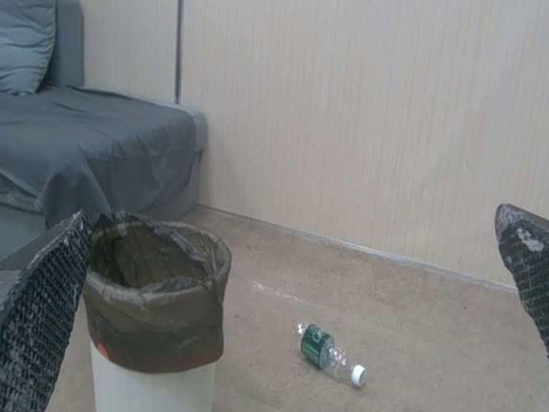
Range to the trash bin near 155,341?
(A) 1.54 m
(B) 1.02 m
(C) 0.68 m
(D) 2.32 m
Answer: C
What distance is the point at 149,31 from the camera at?
(A) 1.80 m
(B) 0.88 m
Answer: A
So how far away from us is the point at 365,323 in this picture?
(A) 1.27 m
(B) 0.83 m
Answer: A
distance from camera to the point at 463,406?
(A) 0.49 m
(B) 1.03 m
(C) 1.48 m
(D) 0.71 m
Answer: B
I want to know how far the point at 10,77 is from the camera.
(A) 3.16 m
(B) 1.63 m
Answer: B
Along the viewing direction, how far away is the point at 196,122?
(A) 1.71 m
(B) 0.57 m
(C) 0.99 m
(D) 2.96 m
Answer: A
Quick one: depth of the point at 190,123?
(A) 1.66 m
(B) 0.87 m
(C) 3.15 m
(D) 0.46 m
Answer: A
